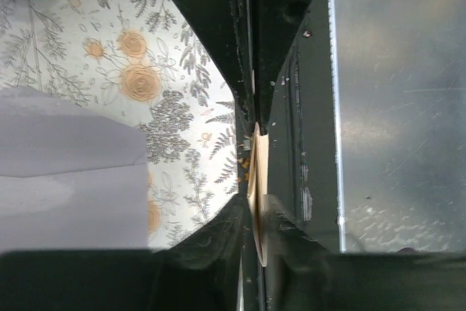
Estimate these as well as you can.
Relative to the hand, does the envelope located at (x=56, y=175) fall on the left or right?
left
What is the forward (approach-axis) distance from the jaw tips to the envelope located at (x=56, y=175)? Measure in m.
about 0.095 m
